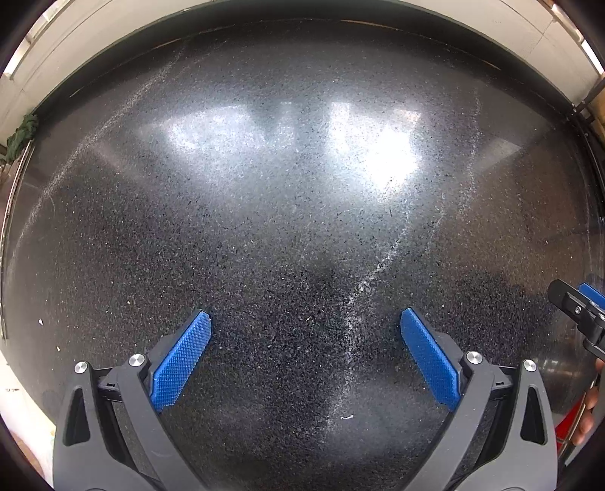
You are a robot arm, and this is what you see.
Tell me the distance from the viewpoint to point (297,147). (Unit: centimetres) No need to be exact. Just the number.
21
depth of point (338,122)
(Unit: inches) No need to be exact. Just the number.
9
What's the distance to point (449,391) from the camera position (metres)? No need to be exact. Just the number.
0.06
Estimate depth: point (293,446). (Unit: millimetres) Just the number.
154
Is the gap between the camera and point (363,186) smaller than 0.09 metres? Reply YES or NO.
NO
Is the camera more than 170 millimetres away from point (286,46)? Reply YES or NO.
YES
